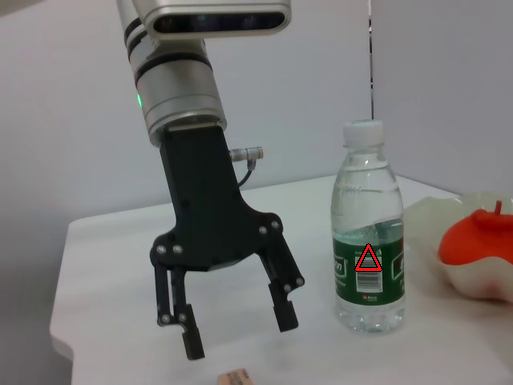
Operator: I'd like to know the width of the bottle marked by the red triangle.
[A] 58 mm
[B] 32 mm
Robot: [A] 58 mm
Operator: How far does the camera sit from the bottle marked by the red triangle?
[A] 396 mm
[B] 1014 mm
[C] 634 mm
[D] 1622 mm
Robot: [A] 396 mm
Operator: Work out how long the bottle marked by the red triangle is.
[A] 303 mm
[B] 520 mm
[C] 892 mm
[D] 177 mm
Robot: [D] 177 mm
